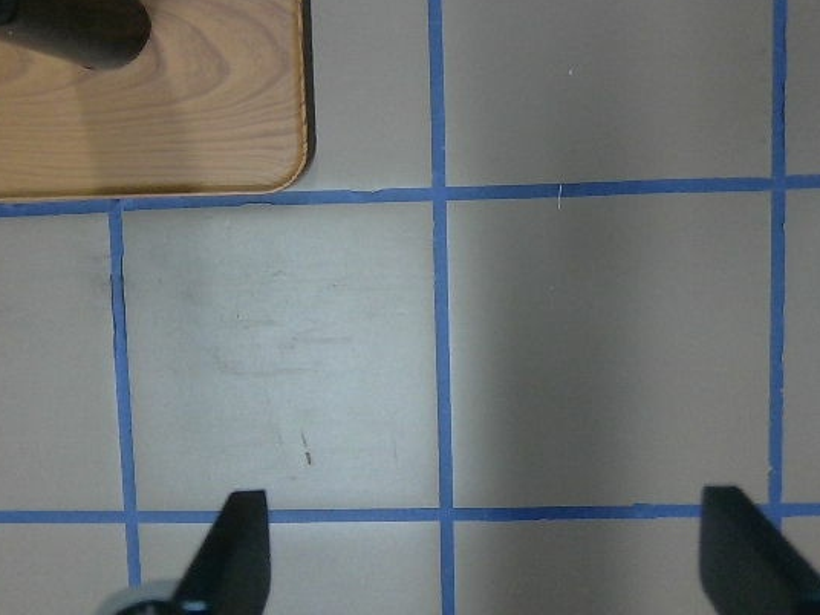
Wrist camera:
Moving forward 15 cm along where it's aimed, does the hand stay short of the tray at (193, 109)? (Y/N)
Y.
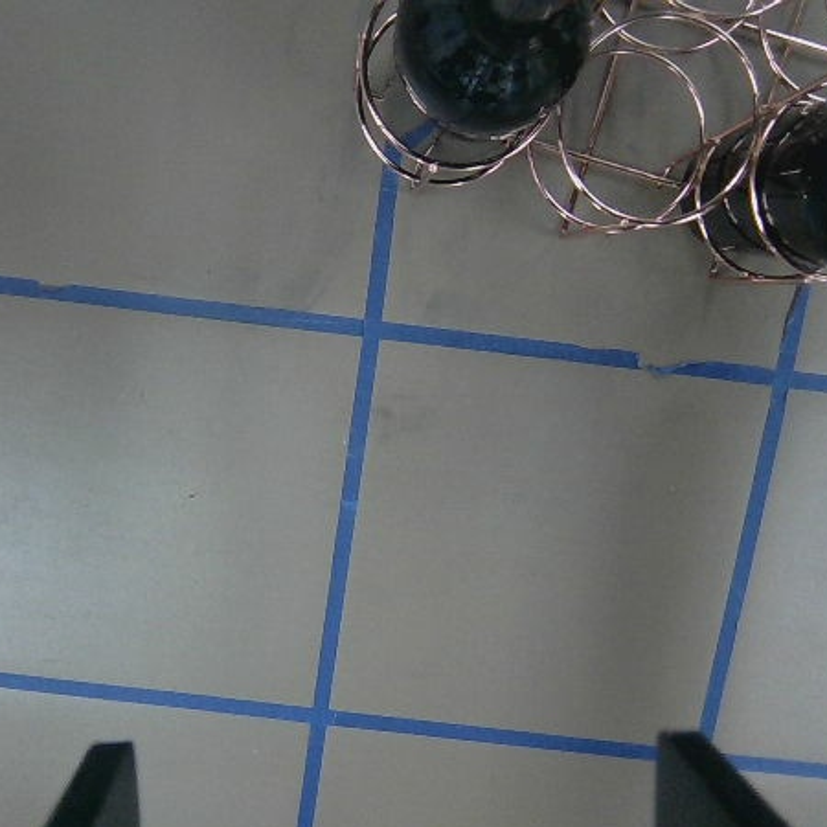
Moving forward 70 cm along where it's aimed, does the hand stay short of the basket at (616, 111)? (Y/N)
N.
